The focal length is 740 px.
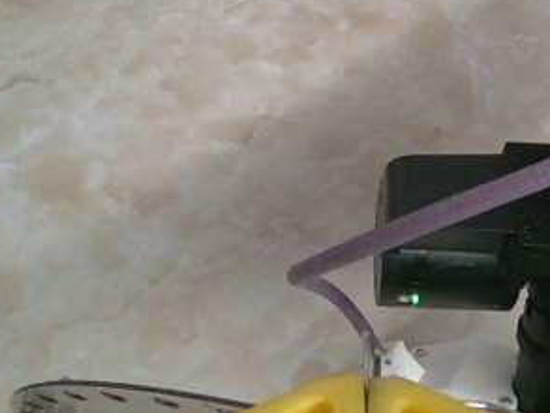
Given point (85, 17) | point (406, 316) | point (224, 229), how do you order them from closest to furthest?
1. point (406, 316)
2. point (224, 229)
3. point (85, 17)

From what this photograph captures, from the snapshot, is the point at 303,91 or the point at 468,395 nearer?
the point at 468,395

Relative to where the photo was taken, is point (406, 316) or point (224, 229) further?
point (224, 229)

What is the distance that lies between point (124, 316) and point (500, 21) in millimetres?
399

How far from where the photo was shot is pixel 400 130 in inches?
21.63

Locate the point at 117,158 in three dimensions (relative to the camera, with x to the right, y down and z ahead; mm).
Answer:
(-107, -34, 523)

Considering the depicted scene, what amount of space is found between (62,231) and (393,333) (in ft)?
0.72

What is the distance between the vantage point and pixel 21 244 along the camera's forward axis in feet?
1.59

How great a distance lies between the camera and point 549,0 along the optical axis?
0.64 meters

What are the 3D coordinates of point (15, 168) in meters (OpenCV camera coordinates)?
(-0.172, -0.027, 0.516)

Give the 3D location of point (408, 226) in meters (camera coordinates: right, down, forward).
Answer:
(0.046, 0.007, 0.250)

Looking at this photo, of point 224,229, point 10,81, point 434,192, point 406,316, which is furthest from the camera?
point 10,81

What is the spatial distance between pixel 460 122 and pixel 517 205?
0.30 meters

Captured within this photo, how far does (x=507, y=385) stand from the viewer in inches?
14.45

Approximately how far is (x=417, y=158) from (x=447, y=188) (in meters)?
0.02

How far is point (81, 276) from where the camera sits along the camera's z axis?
1.555 feet

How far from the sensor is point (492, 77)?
58.4cm

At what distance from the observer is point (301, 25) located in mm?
605

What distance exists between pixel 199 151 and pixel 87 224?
0.09 m

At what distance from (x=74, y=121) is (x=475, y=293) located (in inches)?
13.58

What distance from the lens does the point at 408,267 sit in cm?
29.2

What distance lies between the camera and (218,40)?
59.2 cm

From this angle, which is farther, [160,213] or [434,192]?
[160,213]
